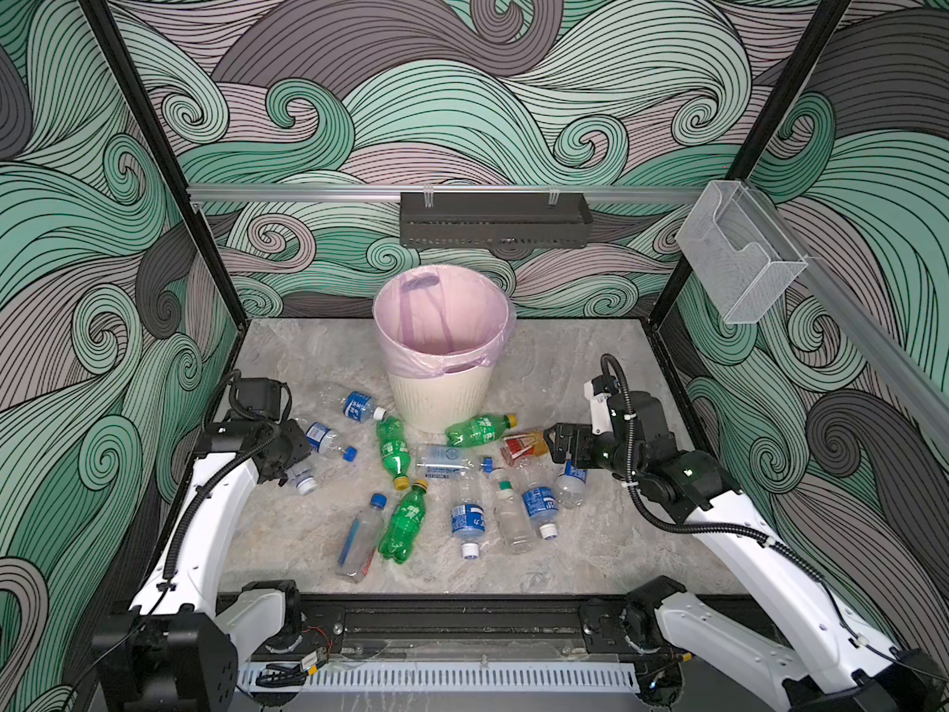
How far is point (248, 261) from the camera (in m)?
1.139
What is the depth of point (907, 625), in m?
0.621
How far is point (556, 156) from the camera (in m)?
0.925
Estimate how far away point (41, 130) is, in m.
0.634
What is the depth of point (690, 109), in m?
0.853
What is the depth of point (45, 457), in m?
0.645
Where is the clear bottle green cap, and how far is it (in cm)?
(514, 527), 86.9 cm
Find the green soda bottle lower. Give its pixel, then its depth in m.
(407, 521), 0.812 m
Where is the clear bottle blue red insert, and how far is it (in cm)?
(359, 547), 84.1 cm
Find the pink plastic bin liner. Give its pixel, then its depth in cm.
(431, 320), 102.3 cm
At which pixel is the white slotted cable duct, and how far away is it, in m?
(317, 678), 0.710 m
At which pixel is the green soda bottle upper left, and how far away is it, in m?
(389, 428), 0.983 m
